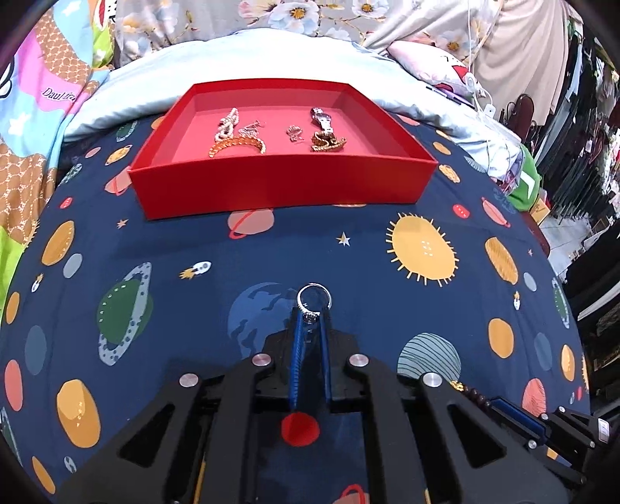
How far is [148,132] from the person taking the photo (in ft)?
0.818

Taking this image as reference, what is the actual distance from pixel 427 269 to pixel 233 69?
1.585 ft

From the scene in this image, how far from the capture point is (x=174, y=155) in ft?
0.691

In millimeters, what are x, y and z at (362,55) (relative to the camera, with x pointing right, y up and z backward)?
(228, 850, -756)

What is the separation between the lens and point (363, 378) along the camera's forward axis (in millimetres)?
70

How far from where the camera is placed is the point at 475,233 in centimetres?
20.5

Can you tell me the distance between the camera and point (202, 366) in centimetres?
10.9

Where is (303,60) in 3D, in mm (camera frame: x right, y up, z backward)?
(-18, 503, -480)

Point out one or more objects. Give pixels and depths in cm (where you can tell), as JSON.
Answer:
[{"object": "watch", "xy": [324, 118], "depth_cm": 27.8}, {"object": "pale blue blanket", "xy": [271, 58], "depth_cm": 45.6}, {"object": "silver ring", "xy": [314, 297]}, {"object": "pearl strand", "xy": [227, 124]}, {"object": "gold bangle", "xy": [238, 141]}, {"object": "red tray", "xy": [279, 184], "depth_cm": 16.3}]

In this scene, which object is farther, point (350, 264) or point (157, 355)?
point (350, 264)

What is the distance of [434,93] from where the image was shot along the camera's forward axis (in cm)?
57.3

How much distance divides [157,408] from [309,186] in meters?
0.160

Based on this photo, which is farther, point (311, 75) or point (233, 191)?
point (311, 75)

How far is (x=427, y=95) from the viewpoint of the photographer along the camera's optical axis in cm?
49.3

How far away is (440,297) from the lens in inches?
6.08

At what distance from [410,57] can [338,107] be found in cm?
77.5

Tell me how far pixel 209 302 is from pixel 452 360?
0.527 ft

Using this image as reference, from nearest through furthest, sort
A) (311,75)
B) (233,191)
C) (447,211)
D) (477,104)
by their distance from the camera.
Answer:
1. (233,191)
2. (447,211)
3. (311,75)
4. (477,104)
